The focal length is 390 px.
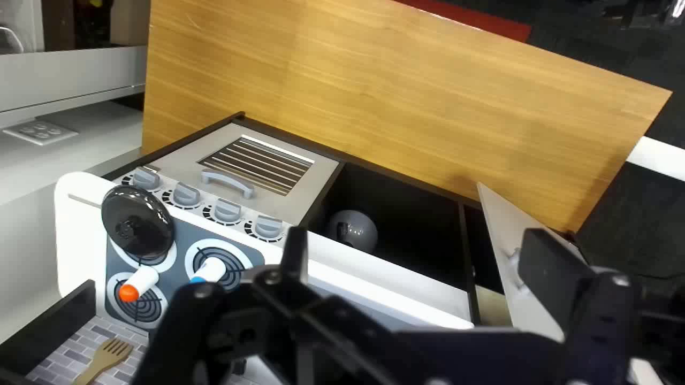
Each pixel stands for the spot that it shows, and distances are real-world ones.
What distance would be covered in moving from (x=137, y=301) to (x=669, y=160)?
1640mm

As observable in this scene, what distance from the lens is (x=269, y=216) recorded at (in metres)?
0.632

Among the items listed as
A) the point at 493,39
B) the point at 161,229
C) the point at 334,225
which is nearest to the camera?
the point at 161,229

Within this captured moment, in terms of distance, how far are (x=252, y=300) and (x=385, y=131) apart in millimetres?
900

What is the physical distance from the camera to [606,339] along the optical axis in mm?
85

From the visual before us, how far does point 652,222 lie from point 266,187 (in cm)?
146.6

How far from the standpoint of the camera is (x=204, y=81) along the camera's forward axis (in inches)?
41.14

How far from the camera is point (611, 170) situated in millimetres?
895

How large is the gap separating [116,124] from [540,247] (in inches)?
55.87

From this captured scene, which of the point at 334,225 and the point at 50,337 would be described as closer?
the point at 50,337

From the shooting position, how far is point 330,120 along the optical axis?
1003 mm

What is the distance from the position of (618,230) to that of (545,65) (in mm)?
978

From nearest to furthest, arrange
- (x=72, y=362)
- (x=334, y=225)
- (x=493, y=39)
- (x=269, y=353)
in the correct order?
1. (x=269, y=353)
2. (x=72, y=362)
3. (x=493, y=39)
4. (x=334, y=225)

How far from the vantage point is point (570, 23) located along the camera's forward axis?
132.4cm

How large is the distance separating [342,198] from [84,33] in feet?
3.045

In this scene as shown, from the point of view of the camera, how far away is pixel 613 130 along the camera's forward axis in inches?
33.87

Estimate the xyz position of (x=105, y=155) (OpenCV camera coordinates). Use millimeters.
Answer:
(-658, -107, 1095)

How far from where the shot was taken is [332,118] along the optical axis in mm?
1001

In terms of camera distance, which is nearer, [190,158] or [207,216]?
[207,216]

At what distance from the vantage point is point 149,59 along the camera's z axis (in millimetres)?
1060

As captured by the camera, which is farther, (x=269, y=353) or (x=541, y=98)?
(x=541, y=98)

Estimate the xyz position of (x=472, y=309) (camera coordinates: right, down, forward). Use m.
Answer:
(0.195, 0.173, 0.589)

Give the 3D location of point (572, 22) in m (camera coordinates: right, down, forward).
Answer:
(0.774, -0.579, 1.320)
